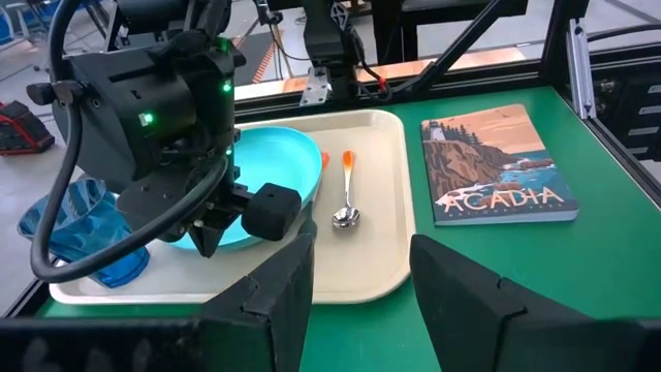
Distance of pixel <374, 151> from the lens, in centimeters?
That's 52.1 cm.
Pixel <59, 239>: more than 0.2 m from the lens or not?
Yes.
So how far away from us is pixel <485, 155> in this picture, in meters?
I'd estimate 0.460 m.
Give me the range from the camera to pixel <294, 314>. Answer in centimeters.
7.5 cm from the camera.
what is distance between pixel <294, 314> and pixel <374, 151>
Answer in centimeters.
Just about 46.1 cm.
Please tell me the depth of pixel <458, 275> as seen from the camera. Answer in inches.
3.0 in.
